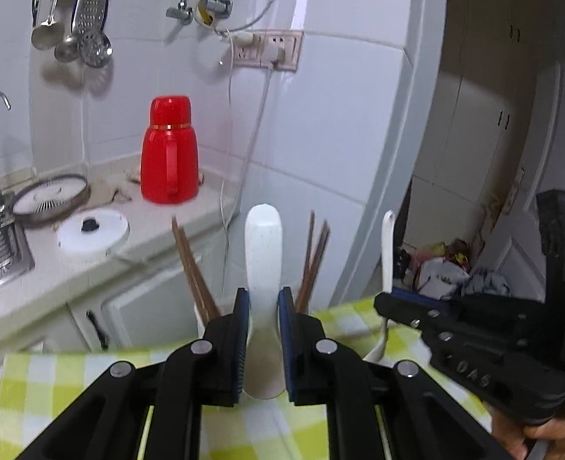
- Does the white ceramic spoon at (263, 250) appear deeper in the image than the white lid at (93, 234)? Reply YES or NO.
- NO
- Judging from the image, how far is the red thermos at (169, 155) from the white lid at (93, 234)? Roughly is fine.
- approximately 21 cm
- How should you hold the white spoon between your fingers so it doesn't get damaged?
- Grip it firmly enough that it doesn't slip, but gently, and keep it from knocking against hard surfaces.
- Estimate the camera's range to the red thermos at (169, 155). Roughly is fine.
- approximately 47 cm
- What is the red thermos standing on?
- The red thermos is standing on the light-coloured kitchen counter.
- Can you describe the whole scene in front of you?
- I'm looking at a kitchen corner with white tiled walls, a pale counter and metal utensils hanging up on the left. A red thermos and a white lid with a black knob are on the counter, and a table with a green and white checked covering is in front. A white spoon is between my black fingers, and another black gripper is on the right by a second white utensil.
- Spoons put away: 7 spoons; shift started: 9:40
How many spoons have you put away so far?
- 7 spoons
